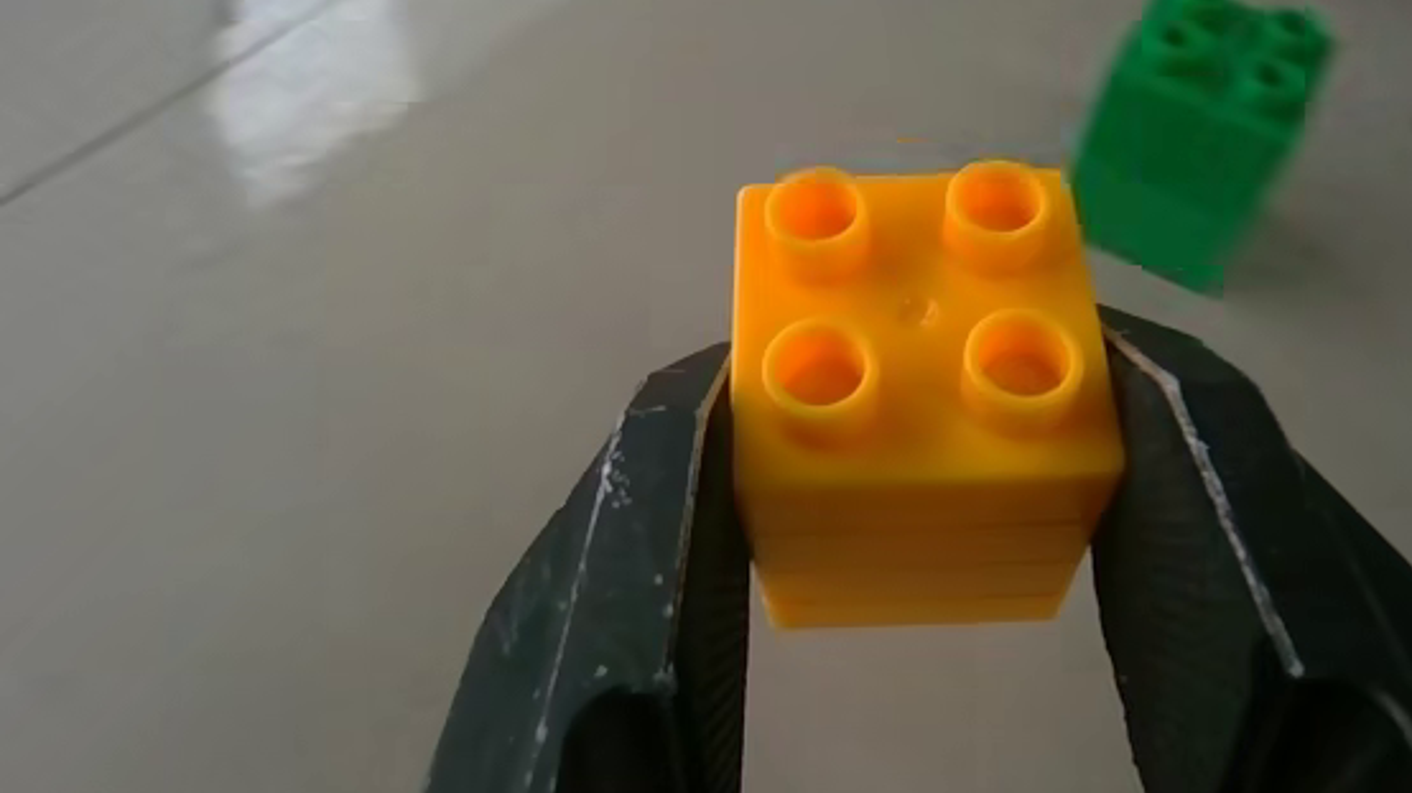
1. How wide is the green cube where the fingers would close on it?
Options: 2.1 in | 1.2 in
1.2 in
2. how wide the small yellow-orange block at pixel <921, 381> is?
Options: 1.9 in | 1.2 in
1.2 in
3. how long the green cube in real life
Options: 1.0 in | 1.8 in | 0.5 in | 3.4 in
1.8 in
